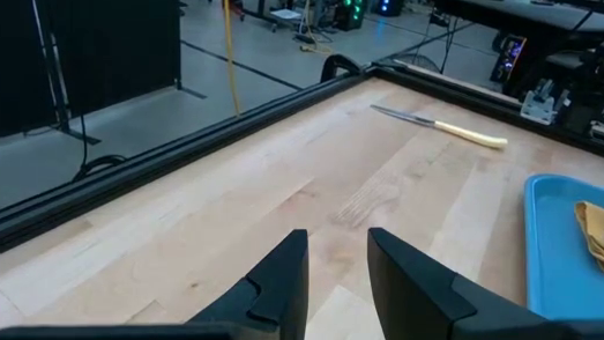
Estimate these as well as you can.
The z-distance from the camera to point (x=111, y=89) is 221 centimeters.
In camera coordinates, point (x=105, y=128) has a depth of 202 centimeters.
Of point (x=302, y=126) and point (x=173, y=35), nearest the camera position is point (x=302, y=126).
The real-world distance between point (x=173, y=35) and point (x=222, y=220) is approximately 255 centimeters.
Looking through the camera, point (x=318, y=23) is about 441 centimeters away.
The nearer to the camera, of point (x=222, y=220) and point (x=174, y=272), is point (x=174, y=272).
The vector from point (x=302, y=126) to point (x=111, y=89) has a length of 206 centimeters.
